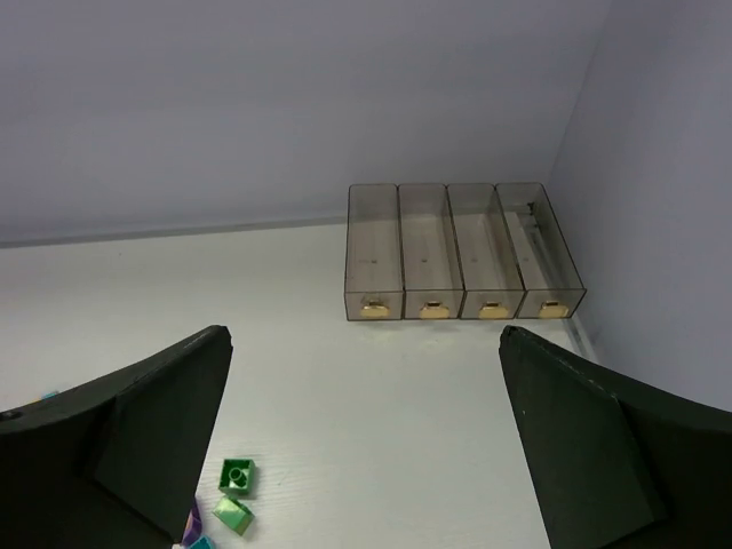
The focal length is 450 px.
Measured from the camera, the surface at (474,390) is 563mm away.
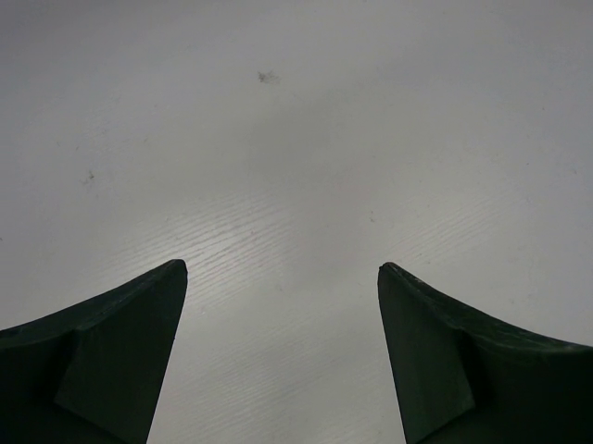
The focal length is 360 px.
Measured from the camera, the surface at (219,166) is 337mm away.
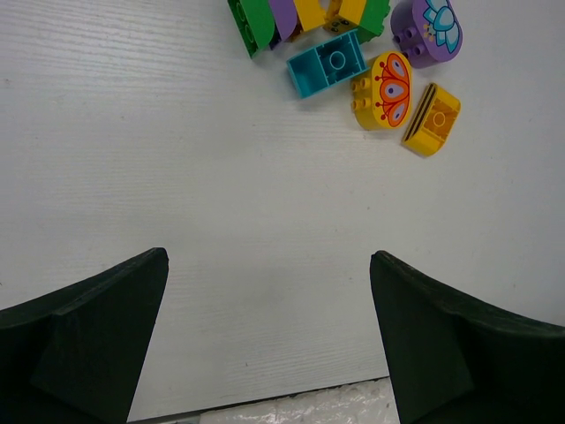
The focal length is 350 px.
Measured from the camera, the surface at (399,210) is 347mm away.
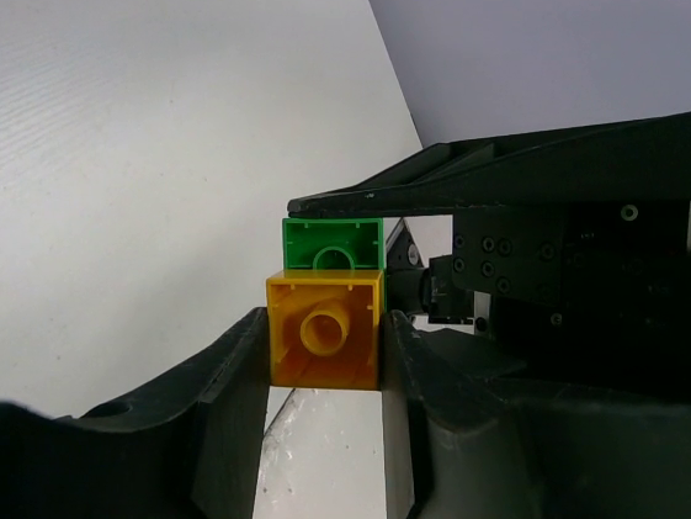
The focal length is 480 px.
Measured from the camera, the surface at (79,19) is 332mm away.
